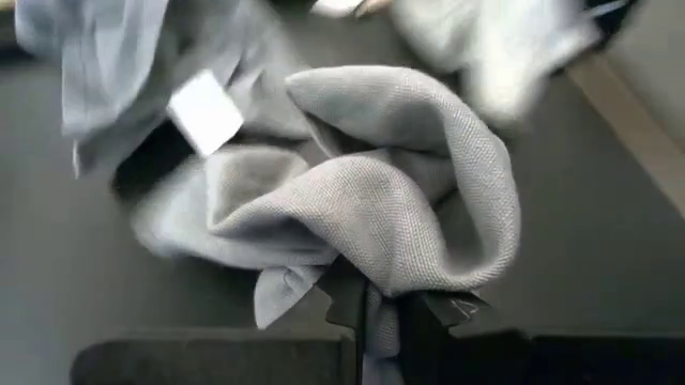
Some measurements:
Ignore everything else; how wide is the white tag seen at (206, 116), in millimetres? It's about 40 millimetres across.
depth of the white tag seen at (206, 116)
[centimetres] The depth is 24.1 centimetres.
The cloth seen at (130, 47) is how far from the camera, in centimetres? Its depth is about 23.8 centimetres.
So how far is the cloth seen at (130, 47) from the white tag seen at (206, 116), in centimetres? The distance is about 7.1 centimetres.
